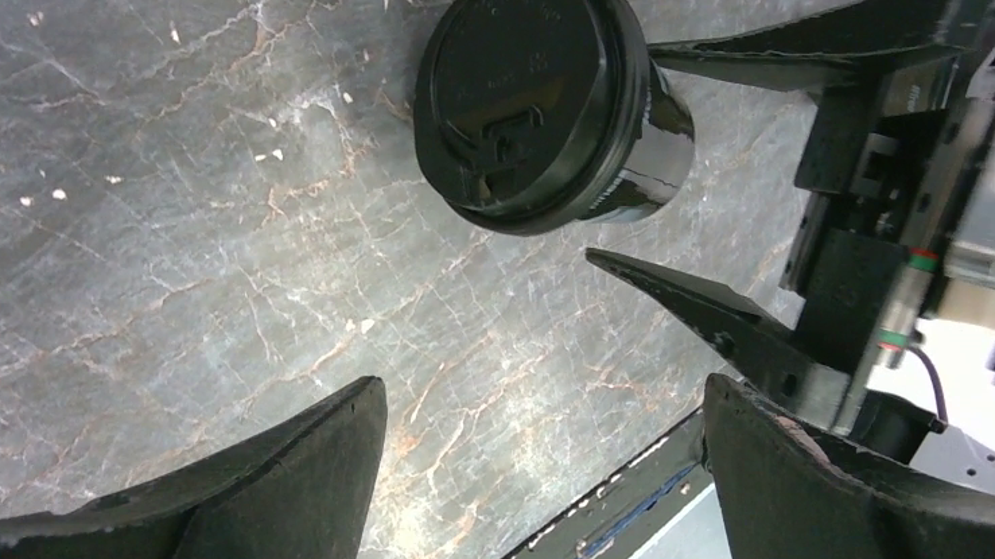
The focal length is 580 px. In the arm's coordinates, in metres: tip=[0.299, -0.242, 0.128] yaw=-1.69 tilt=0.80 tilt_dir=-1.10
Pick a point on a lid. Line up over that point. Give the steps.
Lid: pixel (517, 84)
Going straight down, the gripper lands at: (346, 255)
Gap right in the image ≈ 0.044 m
Gap up in the image ≈ 0.065 m
Image right, in the arm's axes = (cos(yaw), sin(yaw)) = (cos(-1.69), sin(-1.69)) = (-0.119, -0.993)
Image up, in the arm's axes = (-sin(yaw), cos(yaw)) = (0.993, -0.119)
Move = gap right * image right + gap up * image up = 0.044 * (-0.119, -0.993) + 0.065 * (0.993, -0.119) = (0.059, -0.051) m
New position = tip + move = (0.299, -0.242) + (0.059, -0.051) = (0.358, -0.293) m
Distance to move = sqrt(0.059^2 + (-0.051)^2) = 0.078 m
Already lined up (within 0.02 m)? 0.078 >= 0.02, so no
